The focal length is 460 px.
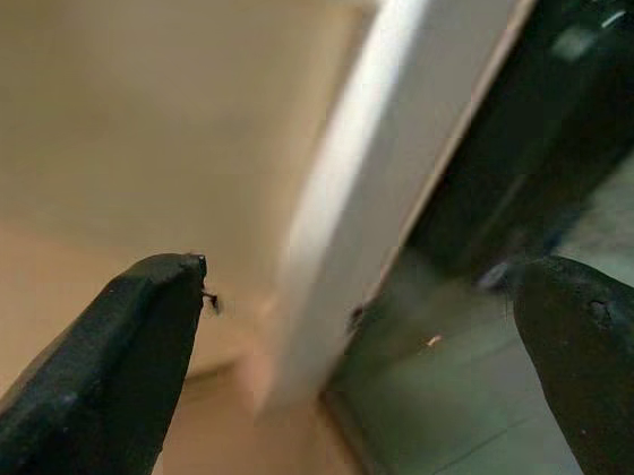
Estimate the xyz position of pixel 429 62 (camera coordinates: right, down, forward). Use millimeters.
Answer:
(111, -173, 446)

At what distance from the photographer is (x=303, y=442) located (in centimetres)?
84.6

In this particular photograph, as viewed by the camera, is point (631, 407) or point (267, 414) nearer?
point (631, 407)

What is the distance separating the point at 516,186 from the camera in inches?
40.68

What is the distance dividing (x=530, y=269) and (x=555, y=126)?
0.977 m

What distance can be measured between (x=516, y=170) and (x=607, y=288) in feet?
3.403

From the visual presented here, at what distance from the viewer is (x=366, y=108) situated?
464 millimetres

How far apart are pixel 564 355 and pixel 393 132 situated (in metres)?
0.431

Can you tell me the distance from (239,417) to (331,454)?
0.179 m

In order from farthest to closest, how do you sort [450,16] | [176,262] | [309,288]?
[309,288]
[450,16]
[176,262]

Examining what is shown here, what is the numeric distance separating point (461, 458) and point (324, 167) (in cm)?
74.4

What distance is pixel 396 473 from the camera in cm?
89.9

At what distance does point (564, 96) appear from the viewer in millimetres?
898

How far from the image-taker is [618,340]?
6.7 cm

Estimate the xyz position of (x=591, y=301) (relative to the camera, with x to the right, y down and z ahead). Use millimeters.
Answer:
(46, 11, 75)

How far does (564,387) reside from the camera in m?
0.083

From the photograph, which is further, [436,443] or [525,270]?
[436,443]

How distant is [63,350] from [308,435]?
2.831ft

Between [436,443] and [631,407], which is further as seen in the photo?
[436,443]

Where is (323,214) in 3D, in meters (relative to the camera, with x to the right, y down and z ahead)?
(0.008, -0.028, 0.544)

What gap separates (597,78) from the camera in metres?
0.882

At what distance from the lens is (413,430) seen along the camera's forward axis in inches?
38.31

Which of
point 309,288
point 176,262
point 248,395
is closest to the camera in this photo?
point 176,262
